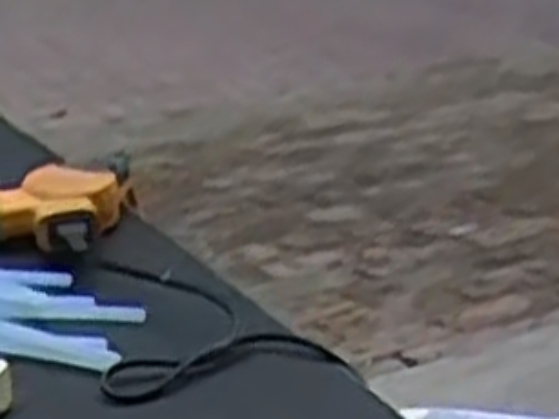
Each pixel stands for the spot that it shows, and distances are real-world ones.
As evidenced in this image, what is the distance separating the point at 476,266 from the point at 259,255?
0.34m

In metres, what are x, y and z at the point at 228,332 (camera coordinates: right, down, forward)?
(-0.027, 0.064, 0.699)

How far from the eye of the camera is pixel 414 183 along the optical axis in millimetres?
2577

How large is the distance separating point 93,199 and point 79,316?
10.3 cm

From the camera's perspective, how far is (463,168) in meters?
2.78

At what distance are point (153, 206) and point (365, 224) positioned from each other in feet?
1.69

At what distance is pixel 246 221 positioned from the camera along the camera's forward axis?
2269 millimetres

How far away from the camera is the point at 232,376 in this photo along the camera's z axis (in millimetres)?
654

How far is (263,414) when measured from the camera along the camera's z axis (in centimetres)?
62.1

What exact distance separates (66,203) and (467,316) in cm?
113.5

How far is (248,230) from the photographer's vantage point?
2.22m

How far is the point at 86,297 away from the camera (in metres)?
0.74

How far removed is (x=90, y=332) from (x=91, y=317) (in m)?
0.02

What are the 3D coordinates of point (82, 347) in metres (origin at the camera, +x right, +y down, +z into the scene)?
(-0.102, 0.071, 0.691)

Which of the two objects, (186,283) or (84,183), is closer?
(186,283)

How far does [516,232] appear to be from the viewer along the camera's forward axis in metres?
2.19

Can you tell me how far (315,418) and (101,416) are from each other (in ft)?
0.34

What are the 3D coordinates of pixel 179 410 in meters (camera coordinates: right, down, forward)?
(-0.047, 0.095, 0.633)

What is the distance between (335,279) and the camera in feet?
6.89
